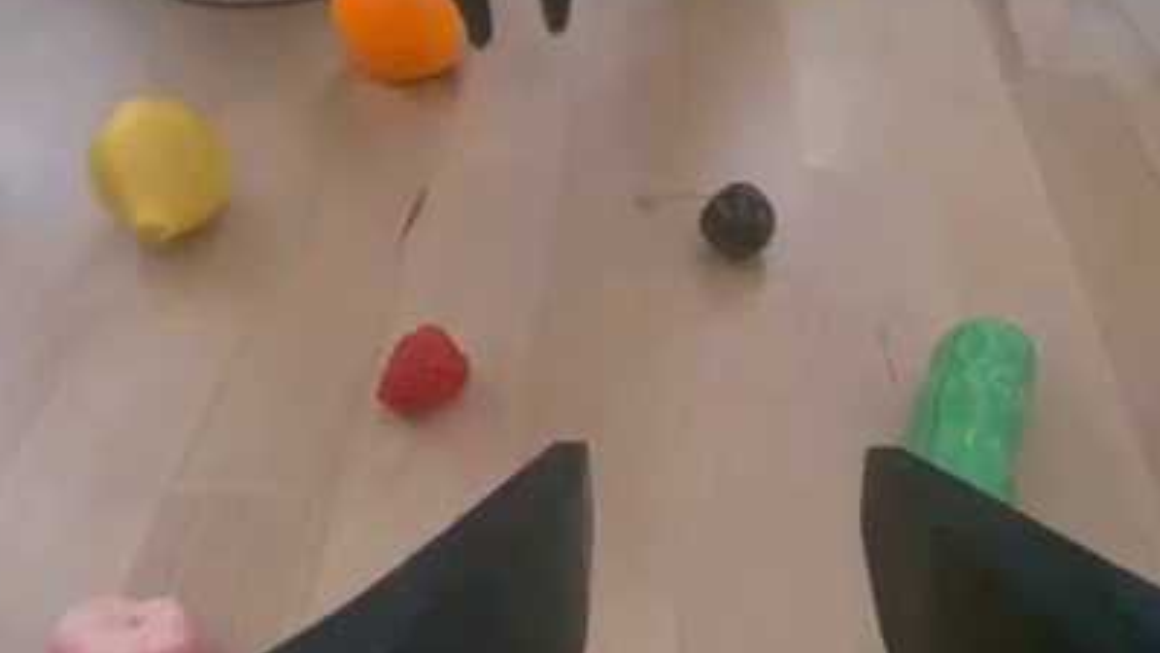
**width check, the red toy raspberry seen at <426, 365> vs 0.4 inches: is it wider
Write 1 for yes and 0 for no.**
1

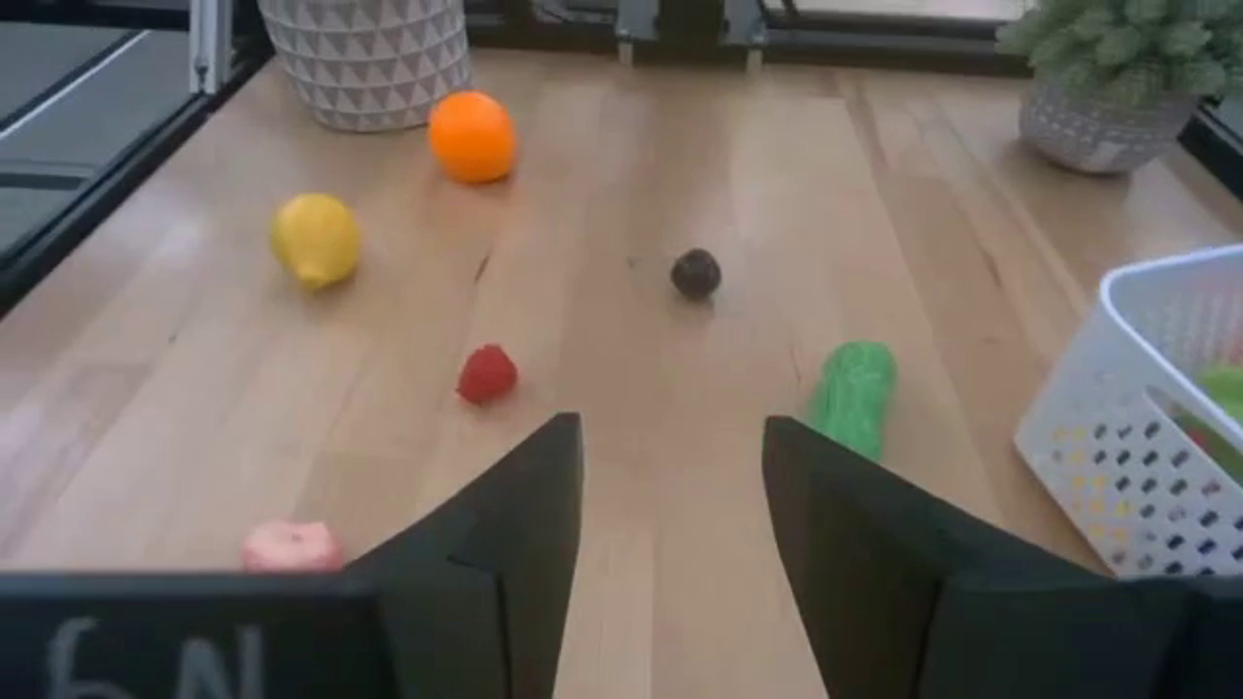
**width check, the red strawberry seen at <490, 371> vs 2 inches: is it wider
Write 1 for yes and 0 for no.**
0

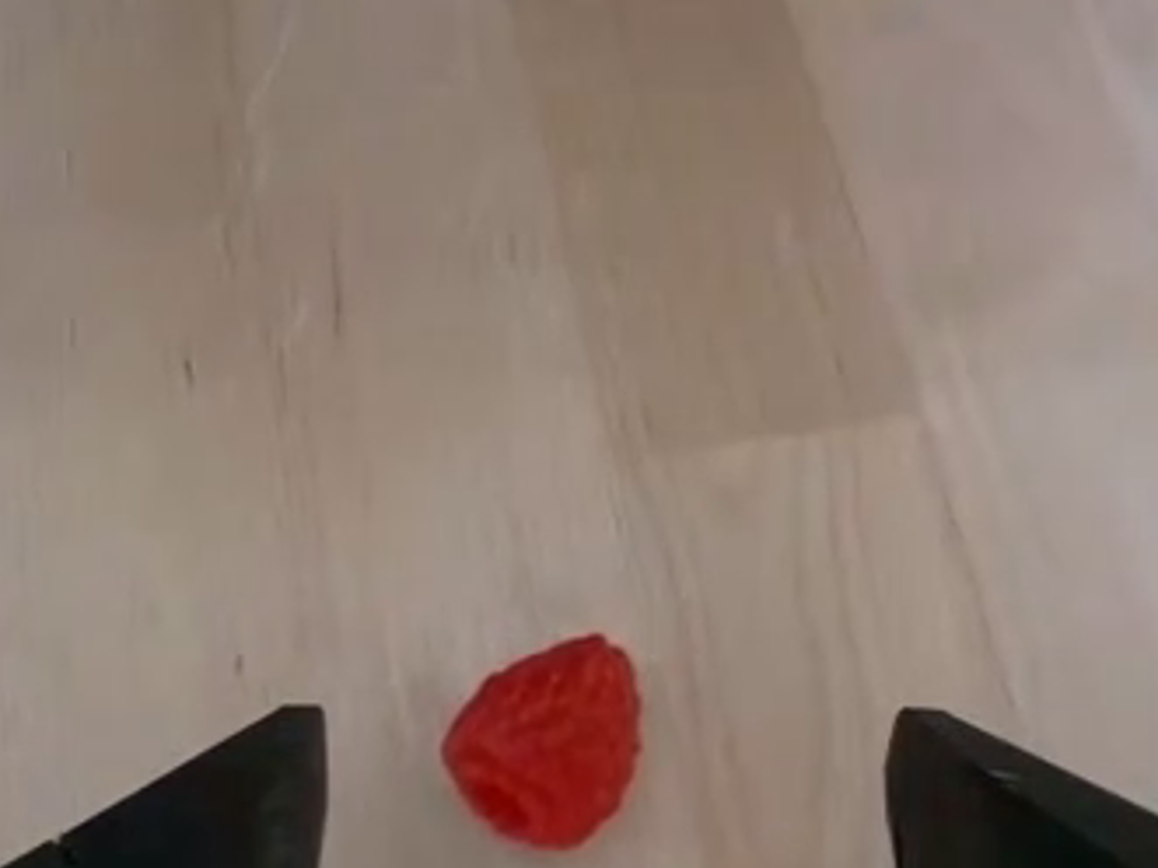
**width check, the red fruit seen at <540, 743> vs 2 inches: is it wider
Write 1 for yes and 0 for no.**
0

